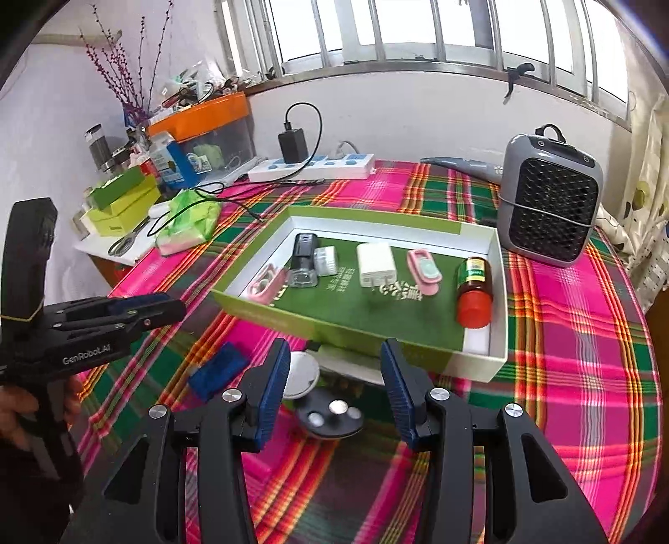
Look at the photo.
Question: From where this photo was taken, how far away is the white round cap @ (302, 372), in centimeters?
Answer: roughly 15.1 centimeters

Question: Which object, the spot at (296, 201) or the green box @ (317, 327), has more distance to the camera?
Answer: the spot at (296, 201)

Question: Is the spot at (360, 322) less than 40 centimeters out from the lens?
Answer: yes

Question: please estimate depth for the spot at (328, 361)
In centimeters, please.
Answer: roughly 17.8 centimeters

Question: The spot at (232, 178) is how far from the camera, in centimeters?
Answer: roughly 57.7 centimeters

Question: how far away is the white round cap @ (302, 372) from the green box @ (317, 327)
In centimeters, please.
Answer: roughly 3.6 centimeters

